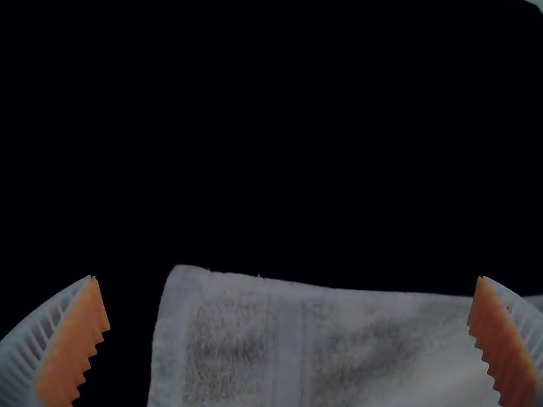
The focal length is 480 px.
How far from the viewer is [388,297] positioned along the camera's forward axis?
29.4 centimetres

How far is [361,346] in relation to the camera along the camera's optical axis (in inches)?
10.76

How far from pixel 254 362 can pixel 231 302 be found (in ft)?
0.117

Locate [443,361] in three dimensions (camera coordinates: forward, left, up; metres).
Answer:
(0.285, -0.112, -0.104)

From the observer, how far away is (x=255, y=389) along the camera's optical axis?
0.243 m

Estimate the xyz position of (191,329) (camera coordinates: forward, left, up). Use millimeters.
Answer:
(249, 43, -68)

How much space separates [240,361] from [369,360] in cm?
7.9

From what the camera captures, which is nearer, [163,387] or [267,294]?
[163,387]

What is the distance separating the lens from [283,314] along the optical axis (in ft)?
0.879

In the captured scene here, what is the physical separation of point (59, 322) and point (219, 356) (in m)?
0.157

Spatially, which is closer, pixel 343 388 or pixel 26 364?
pixel 26 364

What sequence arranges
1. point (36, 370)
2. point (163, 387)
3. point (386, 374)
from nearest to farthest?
point (36, 370), point (163, 387), point (386, 374)

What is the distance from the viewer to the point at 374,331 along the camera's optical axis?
0.920 ft

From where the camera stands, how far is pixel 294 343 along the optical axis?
0.859 ft

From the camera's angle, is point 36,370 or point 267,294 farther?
point 267,294

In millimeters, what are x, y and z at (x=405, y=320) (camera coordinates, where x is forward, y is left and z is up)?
(290, -85, -75)

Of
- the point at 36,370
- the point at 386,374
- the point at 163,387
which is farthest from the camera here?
the point at 386,374

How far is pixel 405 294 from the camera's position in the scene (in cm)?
29.8

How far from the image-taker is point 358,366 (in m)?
0.267

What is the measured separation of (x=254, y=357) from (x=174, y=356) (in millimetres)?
44

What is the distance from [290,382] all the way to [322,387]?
1.9cm

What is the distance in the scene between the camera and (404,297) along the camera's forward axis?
0.297 meters
